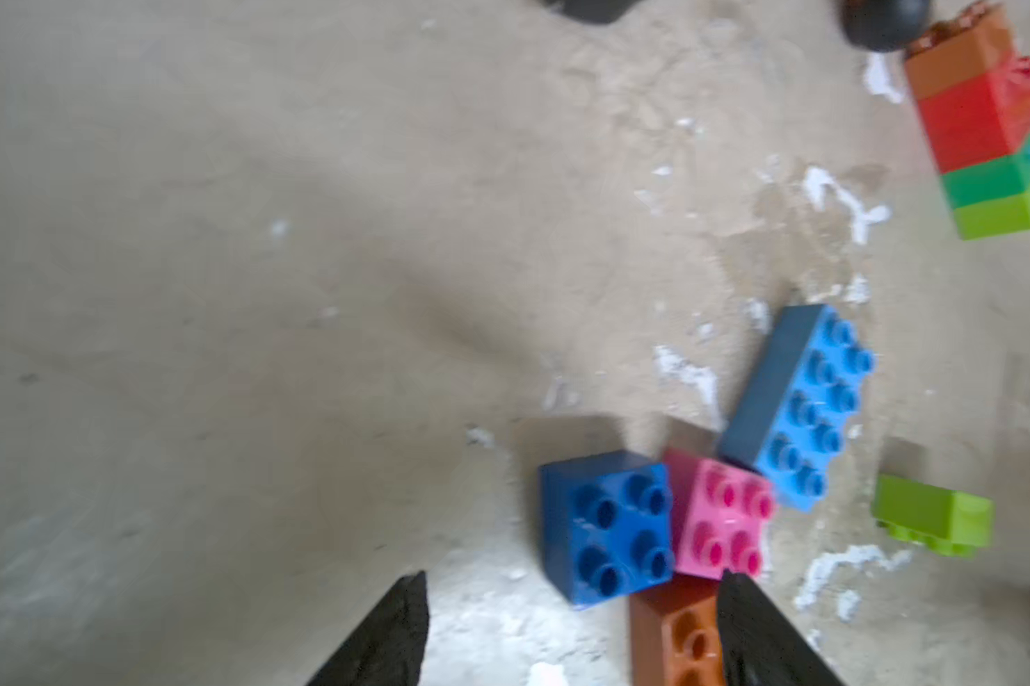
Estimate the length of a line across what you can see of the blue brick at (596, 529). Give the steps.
Real size ≈ 3.7 cm
Endpoints: (540, 540), (670, 516)
Size in the image = √((670 − 540)² + (540 − 516)²) = 132 px
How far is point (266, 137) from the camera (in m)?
0.107
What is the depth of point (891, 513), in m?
0.205
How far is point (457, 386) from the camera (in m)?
0.126
